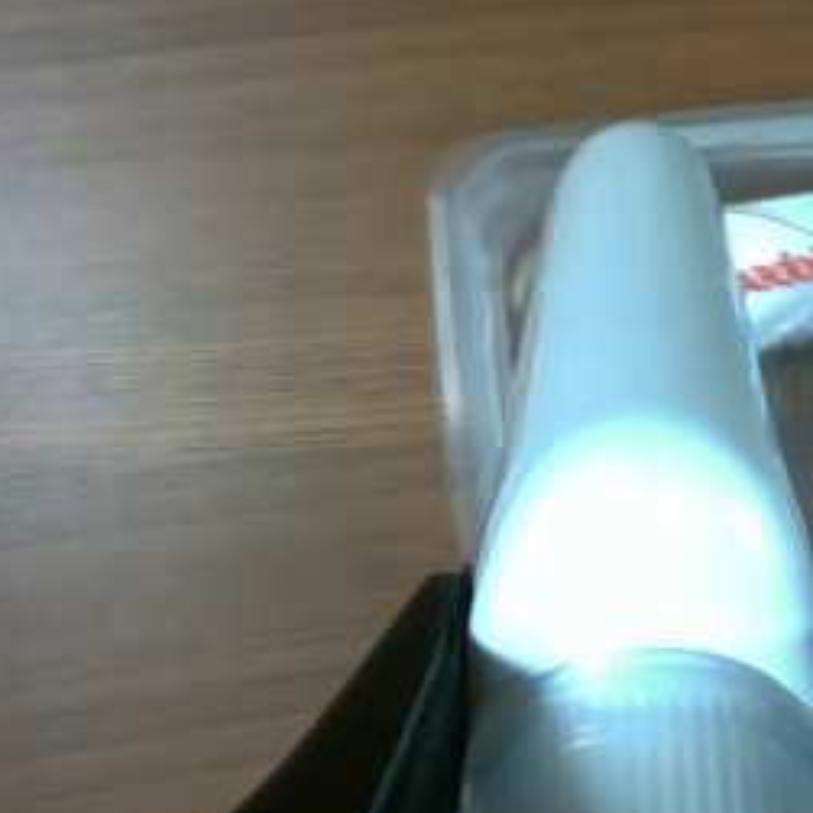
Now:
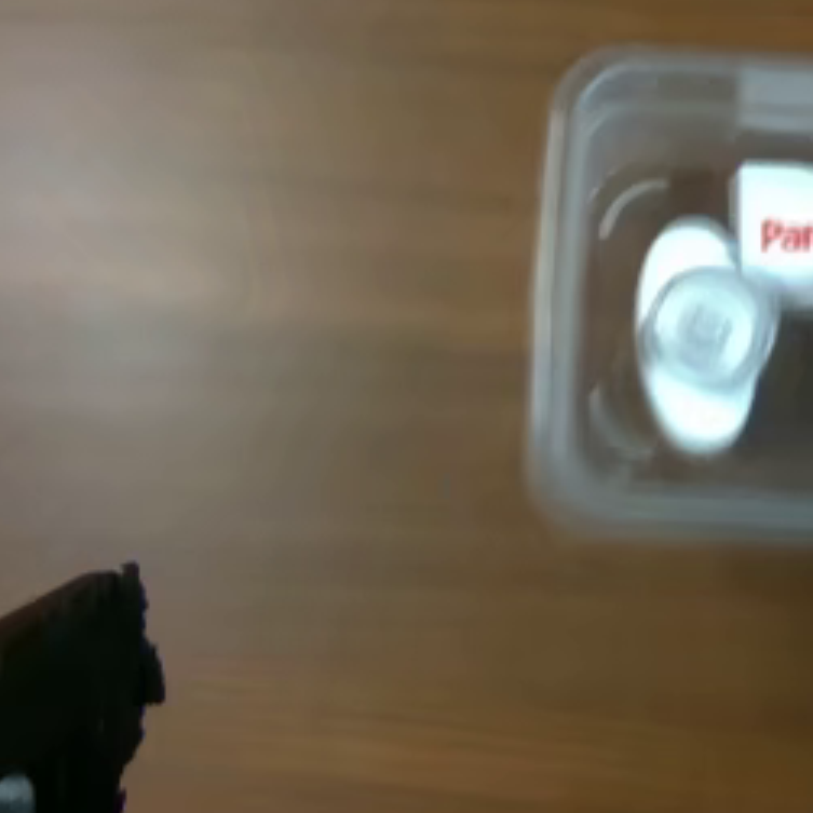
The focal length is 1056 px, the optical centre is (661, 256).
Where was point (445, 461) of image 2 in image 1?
[388, 566]
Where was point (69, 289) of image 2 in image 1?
out of view
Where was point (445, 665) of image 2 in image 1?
hidden
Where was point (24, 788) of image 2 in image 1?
on the gripper
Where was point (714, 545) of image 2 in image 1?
hidden
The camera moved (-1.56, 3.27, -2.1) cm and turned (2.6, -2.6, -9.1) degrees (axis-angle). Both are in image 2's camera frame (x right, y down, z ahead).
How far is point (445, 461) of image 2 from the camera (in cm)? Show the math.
Match in image 1: (388, 566)
Lens distortion: small
With the camera's turn undone = (388, 566) rotated by (-2.6, 2.6, 9.1) degrees = (386, 571)
Shift in y = 571 - 461 = 110 px
Pixels from centre = 571 - 256 = 315 px
Depth = (focal length * move down - pixels from centre * move ahead) / shift = (1056 * 3.27 - 315 * (-2.1)) / 110 = (3453.12 - (-661.5)) / 110 = 4114.62 / 110 = 37.4 cm
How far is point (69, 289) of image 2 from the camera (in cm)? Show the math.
Match in image 1: out of view, so can't triangulate
Estimated depth: about 36.9 cm
